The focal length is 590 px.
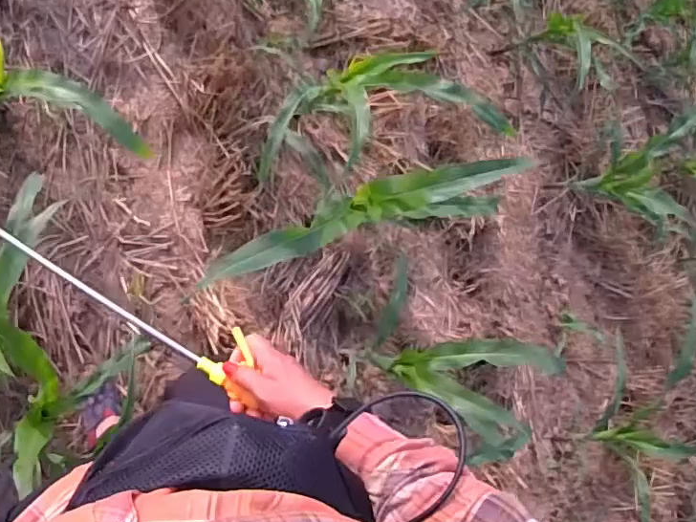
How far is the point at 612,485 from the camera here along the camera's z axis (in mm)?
1736

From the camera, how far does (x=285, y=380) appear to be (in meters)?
0.54

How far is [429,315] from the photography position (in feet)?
4.39

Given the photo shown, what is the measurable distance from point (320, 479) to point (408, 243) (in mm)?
1001

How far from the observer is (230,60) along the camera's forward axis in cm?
114.4

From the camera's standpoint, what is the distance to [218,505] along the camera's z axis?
328mm

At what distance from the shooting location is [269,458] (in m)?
0.39

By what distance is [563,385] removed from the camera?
1736mm

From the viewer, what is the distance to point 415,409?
1.31 metres

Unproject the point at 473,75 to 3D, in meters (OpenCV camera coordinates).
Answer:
(0.380, -0.498, 1.590)

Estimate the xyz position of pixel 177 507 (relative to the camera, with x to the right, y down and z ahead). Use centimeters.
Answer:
(-9.1, 14.9, 31.9)

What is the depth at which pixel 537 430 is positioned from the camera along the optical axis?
60.97 inches

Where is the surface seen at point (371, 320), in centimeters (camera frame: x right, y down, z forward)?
(5.8, 13.5, 136.0)
